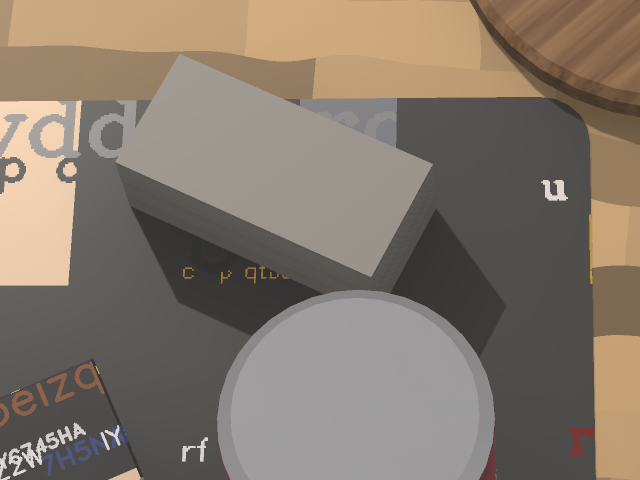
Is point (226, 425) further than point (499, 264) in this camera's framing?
No

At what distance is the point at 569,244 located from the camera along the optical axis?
0.802 metres

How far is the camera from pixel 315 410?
2.194 feet

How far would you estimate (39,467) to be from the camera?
2.344 feet

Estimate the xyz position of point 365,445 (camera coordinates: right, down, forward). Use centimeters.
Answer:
(1.2, 5.4, 66.4)

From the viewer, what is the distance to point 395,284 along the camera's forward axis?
0.801 meters

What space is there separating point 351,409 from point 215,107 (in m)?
0.158

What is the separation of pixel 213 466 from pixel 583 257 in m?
0.134

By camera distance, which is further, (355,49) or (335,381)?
(355,49)

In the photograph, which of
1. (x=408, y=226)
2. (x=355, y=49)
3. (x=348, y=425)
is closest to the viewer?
(x=348, y=425)

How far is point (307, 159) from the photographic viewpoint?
2.572 ft

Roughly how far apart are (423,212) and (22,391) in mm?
148

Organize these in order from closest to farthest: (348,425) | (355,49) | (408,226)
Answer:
(348,425)
(408,226)
(355,49)

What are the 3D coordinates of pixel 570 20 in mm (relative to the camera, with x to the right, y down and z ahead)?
(81, -71, 819)

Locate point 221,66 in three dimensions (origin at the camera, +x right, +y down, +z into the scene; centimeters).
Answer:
(-3.3, -5.8, 83.7)

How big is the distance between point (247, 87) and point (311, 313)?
0.136 meters

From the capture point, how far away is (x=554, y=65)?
2.669 ft

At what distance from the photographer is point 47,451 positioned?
0.716m

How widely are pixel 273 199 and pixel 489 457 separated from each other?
14.5cm

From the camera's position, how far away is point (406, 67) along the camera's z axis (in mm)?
832

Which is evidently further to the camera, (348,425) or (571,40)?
(571,40)

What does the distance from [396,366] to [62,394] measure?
0.107 meters

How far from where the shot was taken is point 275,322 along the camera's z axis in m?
0.681
